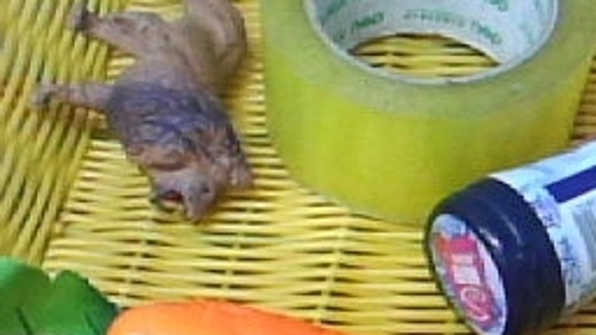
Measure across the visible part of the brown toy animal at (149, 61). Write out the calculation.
Physical size ≈ 6.8 cm
Edges: (79, 5), (235, 131)
Size in pixels = √((235 − 79)² + (131 − 5)²) = 201 px
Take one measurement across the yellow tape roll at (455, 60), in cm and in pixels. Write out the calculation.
Physical size ≈ 10.2 cm
Edges: (264, 60), (590, 60)
Size in pixels = 590 − 264 = 326 px
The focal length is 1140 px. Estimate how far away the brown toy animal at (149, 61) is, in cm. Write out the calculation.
Distance from the camera = focal length × physical size ÷ size in pixels = 1140 × 6.8 ÷ 201 = 38.6 cm
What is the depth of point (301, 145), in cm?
37.8
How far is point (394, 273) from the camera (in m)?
0.374
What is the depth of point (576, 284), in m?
0.326
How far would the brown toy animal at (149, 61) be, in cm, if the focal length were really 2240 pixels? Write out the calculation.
Distance from the camera = focal length × physical size ÷ size in pixels = 2240 × 6.8 ÷ 201 = 75.8 cm
